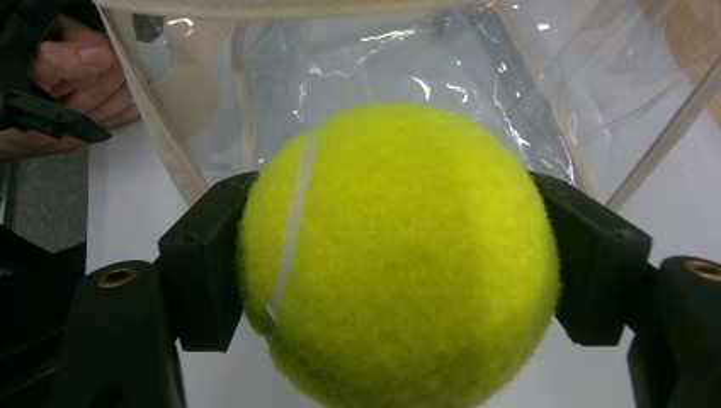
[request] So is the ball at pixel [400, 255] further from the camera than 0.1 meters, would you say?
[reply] Nope.
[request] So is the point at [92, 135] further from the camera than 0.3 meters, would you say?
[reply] Nope.
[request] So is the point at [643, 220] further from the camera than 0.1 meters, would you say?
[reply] Yep.
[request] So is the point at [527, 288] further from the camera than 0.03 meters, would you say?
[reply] Yep.
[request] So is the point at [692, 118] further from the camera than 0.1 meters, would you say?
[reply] Yep.
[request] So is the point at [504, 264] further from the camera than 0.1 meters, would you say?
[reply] Nope.
